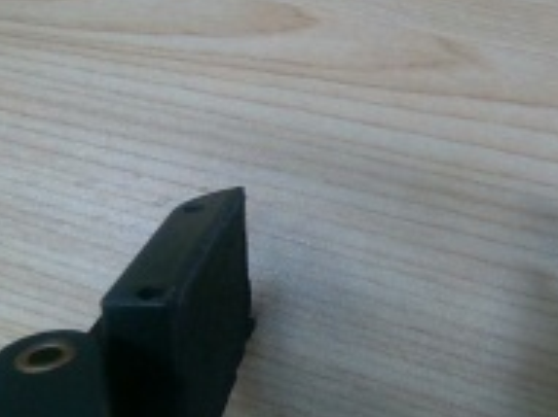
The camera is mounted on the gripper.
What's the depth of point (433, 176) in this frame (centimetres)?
I'd estimate 12.0 centimetres.
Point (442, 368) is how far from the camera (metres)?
Roughly 0.102 metres from the viewpoint.
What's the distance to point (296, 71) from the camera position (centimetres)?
Approximately 13.7 centimetres.
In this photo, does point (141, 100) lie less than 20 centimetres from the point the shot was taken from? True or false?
true
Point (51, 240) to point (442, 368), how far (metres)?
Around 0.075 metres, point to point.
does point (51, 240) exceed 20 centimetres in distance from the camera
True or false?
false
